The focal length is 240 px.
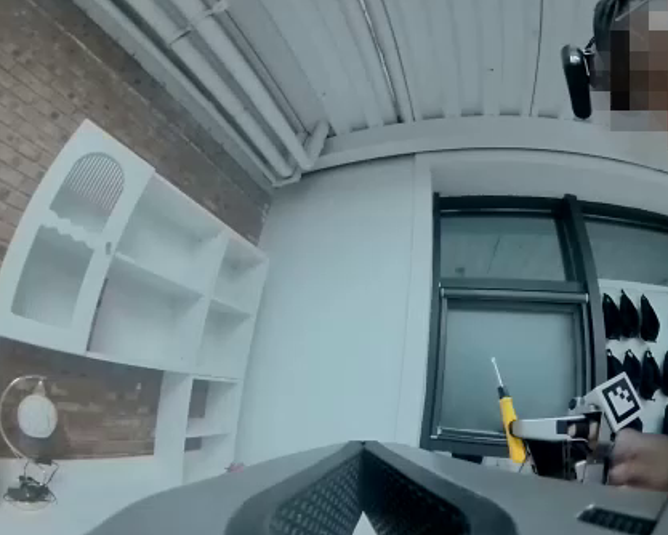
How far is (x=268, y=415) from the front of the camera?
1.110m

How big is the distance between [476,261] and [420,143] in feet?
2.741

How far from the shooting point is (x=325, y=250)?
1460mm

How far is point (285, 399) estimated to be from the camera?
111.6 centimetres

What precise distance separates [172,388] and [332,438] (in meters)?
0.761

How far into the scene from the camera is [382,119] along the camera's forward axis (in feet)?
5.177

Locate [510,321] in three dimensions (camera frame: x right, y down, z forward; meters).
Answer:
(0.989, 0.267, 1.123)

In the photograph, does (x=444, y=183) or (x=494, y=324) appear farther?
(x=444, y=183)

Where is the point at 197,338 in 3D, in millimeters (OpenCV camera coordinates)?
(-577, 277, 920)

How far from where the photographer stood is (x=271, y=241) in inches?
67.29

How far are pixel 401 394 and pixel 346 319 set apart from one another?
459 millimetres

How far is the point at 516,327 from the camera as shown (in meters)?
1.092

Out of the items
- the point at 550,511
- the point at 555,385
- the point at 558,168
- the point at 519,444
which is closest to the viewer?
the point at 550,511

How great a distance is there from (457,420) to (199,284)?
4.785ft

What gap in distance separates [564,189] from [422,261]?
4.017 feet

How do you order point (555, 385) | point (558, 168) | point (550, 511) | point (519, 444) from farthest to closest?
1. point (558, 168)
2. point (555, 385)
3. point (519, 444)
4. point (550, 511)

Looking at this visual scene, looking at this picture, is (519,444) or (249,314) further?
(249,314)

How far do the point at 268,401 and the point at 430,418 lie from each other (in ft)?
2.902

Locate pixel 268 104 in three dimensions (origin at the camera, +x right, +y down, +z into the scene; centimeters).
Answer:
(-34.7, -85.5, 118.1)

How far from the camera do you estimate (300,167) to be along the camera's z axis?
1526mm

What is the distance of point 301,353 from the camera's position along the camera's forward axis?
3.955ft

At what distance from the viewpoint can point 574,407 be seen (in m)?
0.212

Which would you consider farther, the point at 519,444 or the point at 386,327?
the point at 386,327
